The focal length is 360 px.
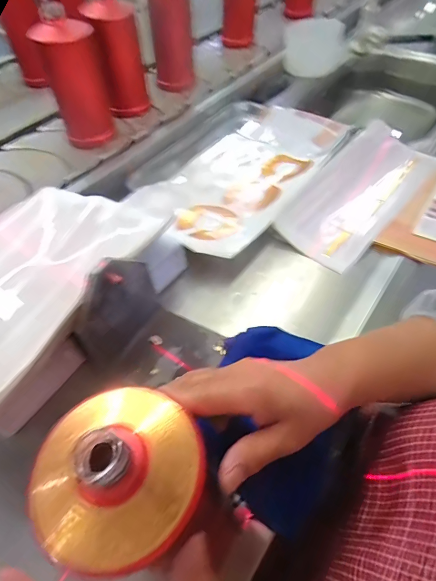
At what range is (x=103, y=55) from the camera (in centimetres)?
61.4

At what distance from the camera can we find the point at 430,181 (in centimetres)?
55.6

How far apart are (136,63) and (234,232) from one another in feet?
1.37

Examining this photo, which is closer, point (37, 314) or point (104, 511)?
point (104, 511)

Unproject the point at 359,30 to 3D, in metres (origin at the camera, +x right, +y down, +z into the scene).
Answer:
(0.348, -0.637, 0.886)

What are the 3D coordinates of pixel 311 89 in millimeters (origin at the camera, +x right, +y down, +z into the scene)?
(224, -478, 859)

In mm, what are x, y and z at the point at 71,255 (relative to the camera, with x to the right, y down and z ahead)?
(-178, -42, 437)

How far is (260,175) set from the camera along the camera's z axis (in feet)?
1.96

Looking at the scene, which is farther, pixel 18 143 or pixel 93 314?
pixel 18 143

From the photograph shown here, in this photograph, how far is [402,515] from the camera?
233 mm

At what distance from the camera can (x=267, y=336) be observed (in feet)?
1.21

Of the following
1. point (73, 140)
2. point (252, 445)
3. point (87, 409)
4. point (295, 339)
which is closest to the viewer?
point (87, 409)

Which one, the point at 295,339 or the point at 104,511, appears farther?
the point at 295,339

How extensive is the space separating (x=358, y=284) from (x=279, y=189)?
19.7 centimetres

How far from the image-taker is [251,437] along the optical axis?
233 millimetres

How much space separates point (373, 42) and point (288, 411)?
1.02 metres

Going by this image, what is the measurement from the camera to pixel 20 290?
1.327 feet

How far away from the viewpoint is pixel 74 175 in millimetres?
597

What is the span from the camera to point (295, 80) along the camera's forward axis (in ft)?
2.68

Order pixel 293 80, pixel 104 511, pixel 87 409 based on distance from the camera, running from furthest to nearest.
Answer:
pixel 293 80 > pixel 87 409 > pixel 104 511

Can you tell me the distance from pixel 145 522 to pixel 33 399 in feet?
0.84

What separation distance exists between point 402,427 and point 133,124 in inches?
26.40

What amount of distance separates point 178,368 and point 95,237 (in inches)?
7.77
